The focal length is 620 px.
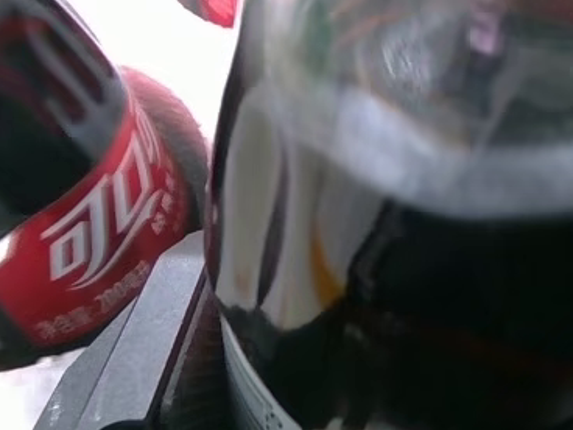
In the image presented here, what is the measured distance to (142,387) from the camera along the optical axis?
6.6 centimetres

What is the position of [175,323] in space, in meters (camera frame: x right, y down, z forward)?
(-0.012, 0.012, 0.072)

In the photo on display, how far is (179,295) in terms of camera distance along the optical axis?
0.075 metres

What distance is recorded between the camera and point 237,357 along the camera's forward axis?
0.066 metres

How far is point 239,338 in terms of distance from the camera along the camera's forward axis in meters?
0.064

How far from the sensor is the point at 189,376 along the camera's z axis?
0.068m

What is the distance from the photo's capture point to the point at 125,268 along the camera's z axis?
0.100 meters

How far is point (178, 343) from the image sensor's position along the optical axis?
0.070 m

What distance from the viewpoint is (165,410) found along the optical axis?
6.5 centimetres

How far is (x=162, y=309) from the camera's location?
7.4 centimetres
